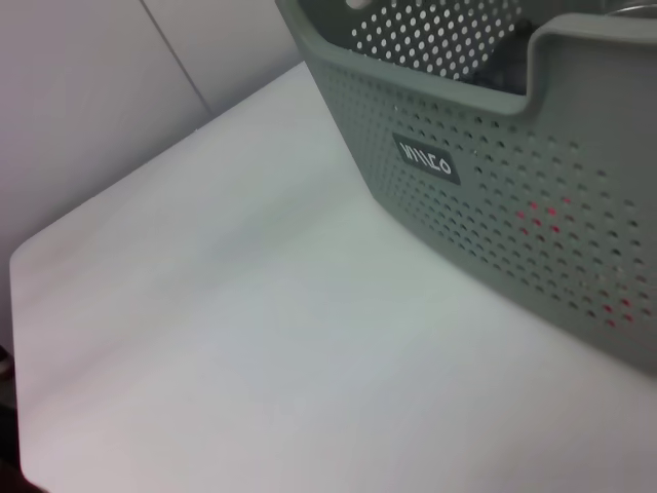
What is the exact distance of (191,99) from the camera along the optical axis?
0.802 meters

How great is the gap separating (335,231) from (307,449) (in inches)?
7.57

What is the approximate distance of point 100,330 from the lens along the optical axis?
0.538 metres

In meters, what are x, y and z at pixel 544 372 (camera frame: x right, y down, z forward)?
(0.110, 0.064, 0.328)

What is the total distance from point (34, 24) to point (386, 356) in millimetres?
567

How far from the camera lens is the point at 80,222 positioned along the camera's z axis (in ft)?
2.370

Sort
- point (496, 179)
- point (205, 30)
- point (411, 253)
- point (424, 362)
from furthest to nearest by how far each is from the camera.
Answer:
point (205, 30) > point (411, 253) > point (424, 362) > point (496, 179)

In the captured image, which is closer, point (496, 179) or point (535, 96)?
point (535, 96)

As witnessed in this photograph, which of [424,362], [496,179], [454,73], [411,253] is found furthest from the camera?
[454,73]

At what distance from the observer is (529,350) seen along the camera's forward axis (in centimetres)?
34.2

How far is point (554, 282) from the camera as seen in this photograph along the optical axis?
0.305 metres

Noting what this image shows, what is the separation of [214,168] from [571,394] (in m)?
0.468

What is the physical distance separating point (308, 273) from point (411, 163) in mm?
147

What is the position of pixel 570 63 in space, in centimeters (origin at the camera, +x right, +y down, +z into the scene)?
(7.5, -5.9, 20.0)

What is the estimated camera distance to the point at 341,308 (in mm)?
430

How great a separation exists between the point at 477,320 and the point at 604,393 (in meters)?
0.085

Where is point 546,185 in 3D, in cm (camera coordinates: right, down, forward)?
(8.8, -2.7, 25.9)

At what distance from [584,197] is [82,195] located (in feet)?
2.233

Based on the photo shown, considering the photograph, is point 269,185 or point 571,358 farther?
point 269,185

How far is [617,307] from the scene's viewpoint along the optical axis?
276 mm

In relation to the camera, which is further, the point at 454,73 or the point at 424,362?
the point at 454,73

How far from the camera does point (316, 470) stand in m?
0.342

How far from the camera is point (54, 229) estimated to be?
2.428 ft
